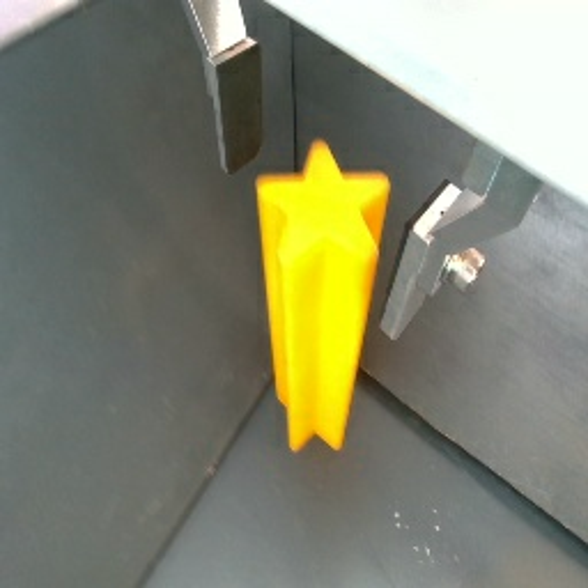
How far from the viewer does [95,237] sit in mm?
199

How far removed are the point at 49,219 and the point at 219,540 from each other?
171 mm

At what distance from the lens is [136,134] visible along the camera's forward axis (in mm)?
213

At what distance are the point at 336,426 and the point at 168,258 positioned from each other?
0.131 m

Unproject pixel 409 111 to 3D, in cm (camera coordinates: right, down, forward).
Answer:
(8.4, -9.5, 24.5)

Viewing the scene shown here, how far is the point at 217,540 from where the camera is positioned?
0.224m

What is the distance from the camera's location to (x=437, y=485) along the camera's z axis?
0.236m

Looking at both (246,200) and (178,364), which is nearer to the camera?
(178,364)

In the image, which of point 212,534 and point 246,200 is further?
point 246,200

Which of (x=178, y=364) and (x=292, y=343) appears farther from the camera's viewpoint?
(x=178, y=364)

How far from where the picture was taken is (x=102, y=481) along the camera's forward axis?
198 millimetres

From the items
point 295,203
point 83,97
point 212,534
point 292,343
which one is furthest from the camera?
point 212,534

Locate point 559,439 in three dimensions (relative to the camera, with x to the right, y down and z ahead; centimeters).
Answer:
(16.2, 6.4, 21.2)

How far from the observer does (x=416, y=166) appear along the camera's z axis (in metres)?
0.243

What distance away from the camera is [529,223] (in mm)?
216

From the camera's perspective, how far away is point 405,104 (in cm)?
24.6

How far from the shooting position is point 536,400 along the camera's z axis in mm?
217

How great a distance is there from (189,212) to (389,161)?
5.48 inches

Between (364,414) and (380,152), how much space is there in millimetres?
141

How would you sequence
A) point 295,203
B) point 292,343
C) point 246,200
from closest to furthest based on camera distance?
point 295,203 < point 292,343 < point 246,200

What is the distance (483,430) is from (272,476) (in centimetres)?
13.9

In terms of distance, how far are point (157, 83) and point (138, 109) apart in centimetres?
1.8

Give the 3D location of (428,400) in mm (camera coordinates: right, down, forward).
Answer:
(96, 53, 244)
